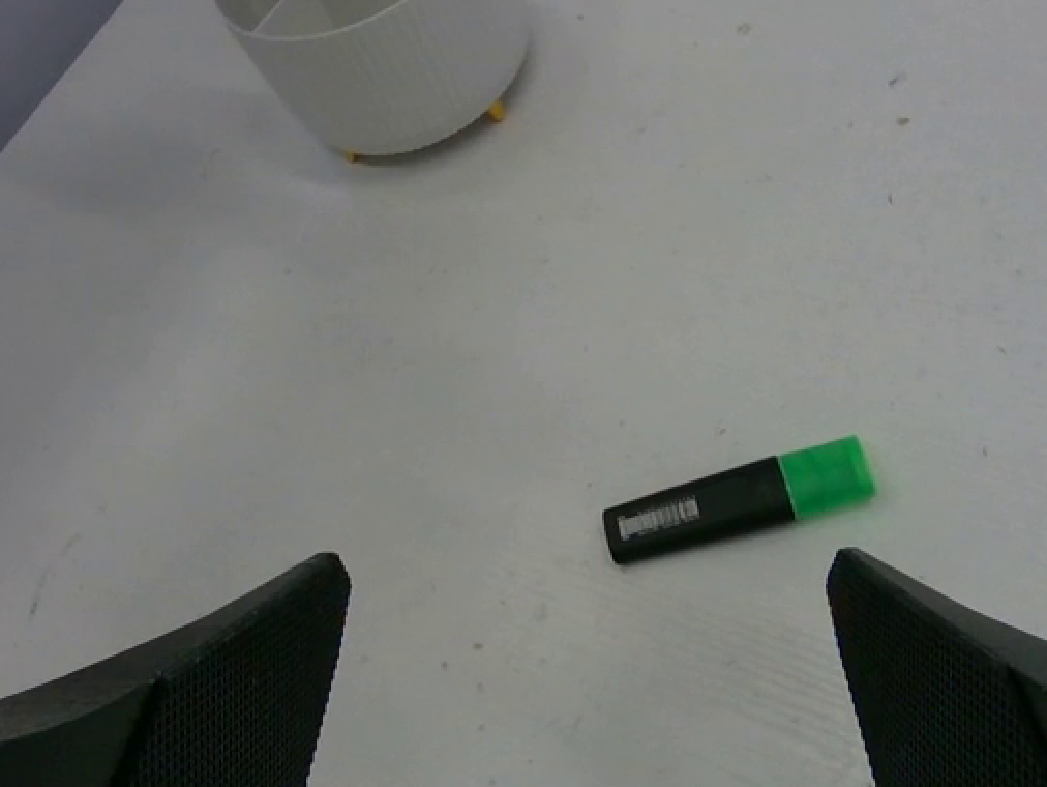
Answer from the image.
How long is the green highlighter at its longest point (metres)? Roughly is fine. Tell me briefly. It's about 0.10 m long.
